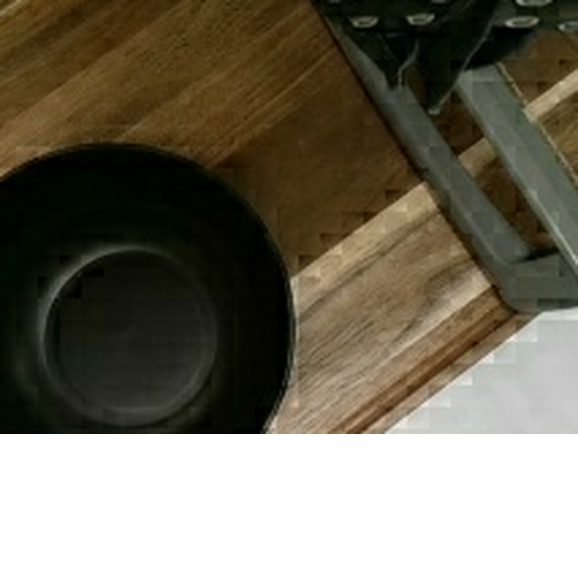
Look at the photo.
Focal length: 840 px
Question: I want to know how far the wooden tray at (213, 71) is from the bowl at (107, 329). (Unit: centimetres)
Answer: 15 cm

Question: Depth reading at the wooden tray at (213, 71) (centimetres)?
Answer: 46 cm

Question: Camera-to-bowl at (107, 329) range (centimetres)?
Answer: 42 cm

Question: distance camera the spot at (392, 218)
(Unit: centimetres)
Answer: 44 cm

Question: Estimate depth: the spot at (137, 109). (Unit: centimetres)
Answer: 45 cm

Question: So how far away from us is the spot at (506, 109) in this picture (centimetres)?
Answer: 38 cm

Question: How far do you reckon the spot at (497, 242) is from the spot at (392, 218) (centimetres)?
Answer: 6 cm

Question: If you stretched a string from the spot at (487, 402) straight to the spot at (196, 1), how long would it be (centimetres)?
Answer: 27 cm

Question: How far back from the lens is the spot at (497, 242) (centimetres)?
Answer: 42 cm

